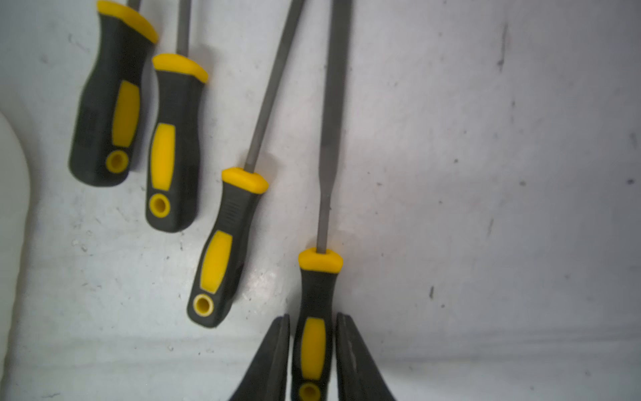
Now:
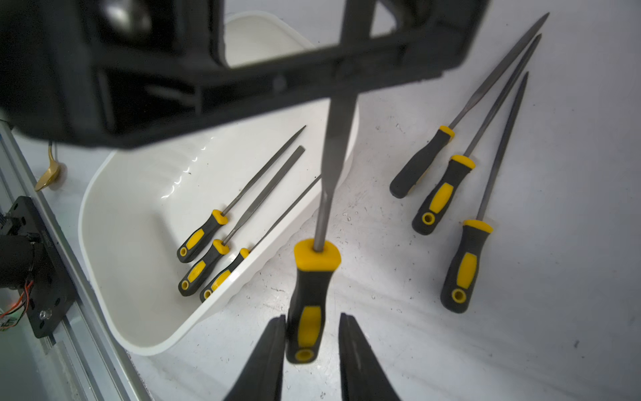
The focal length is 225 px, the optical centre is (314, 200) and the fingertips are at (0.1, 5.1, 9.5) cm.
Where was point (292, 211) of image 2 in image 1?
out of view
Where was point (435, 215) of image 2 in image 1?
[167, 195]
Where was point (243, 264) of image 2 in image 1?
out of view
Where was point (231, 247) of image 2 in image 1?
out of view
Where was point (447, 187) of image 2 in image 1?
[165, 132]
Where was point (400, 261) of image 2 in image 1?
[181, 281]
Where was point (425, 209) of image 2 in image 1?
[151, 189]
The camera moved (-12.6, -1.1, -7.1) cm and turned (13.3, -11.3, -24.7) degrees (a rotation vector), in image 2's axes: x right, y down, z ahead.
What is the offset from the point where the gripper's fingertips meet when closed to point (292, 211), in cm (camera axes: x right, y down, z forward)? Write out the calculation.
In image 1: out of view, so can't triangulate
Depth by eye ≈ 14.4 cm
Right of the camera = (x - centre x) · depth / focal length = (292 - 314) · 14.4 / 225 = -1.4 cm
Down from the camera = (y - centre y) · depth / focal length = (211 - 200) · 14.4 / 225 = 0.7 cm
From the fingertips = (right, down, depth) - fingertips = (-1.4, 0.7, 14.4) - (0.1, 5.1, 9.5) = (-1.5, -4.4, 4.9) cm
Between the fingers? no
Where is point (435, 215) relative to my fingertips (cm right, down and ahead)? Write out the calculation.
In image 1: (167, 195)
Lens distortion: small
With the camera's turn undone = (167, 195) rotated by (-13.3, 11.3, 24.7) degrees = (227, 198)
Disparity in x = 227 - 435 = -208 px
Pixels from centre = 227 - 314 = -87 px
Depth = (focal length · move right - pixels from centre · move ahead) / disparity = (225 · (-12.6) - (-87) · (-7.1)) / (-208) = (-2835 - 617.7) / (-208) = -3452.7 / (-208) = 16.6 cm
Right of the camera = (x - centre x) · depth / focal length = (435 - 314) · 16.6 / 225 = 8.9 cm
Down from the camera = (y - centre y) · depth / focal length = (215 - 200) · 16.6 / 225 = 1.1 cm
From the fingertips = (right, down, depth) - fingertips = (8.9, 1.1, 16.6) - (0.1, 5.1, 9.5) = (8.8, -4.0, 7.1) cm
Between the fingers? no
